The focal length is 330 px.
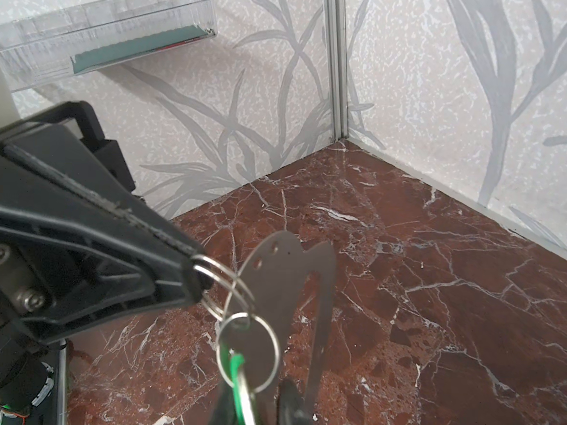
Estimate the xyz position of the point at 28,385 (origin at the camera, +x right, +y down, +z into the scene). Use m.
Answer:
(-0.345, 0.218, 0.413)

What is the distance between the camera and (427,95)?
647 millimetres

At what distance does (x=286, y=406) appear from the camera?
0.080m

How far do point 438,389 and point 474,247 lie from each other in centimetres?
23.5

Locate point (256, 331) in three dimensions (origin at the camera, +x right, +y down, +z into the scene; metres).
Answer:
(-0.008, 0.032, 0.095)

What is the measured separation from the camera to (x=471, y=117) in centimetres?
59.0

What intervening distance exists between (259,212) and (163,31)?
363 mm

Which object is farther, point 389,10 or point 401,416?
point 389,10

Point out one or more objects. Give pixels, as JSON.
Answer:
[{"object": "thin silvery wire split ring", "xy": [211, 266]}, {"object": "keyring", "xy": [240, 381]}]

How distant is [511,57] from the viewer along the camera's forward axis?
501 millimetres

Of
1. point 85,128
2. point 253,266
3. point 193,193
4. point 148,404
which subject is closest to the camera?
point 253,266

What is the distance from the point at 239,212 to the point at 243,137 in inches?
7.72

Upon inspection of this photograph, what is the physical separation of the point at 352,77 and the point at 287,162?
0.253 meters

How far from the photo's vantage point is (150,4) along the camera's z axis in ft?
1.863

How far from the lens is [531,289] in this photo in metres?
0.479

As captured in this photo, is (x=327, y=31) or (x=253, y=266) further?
(x=327, y=31)

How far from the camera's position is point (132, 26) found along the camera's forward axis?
512mm

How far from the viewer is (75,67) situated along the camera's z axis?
478mm
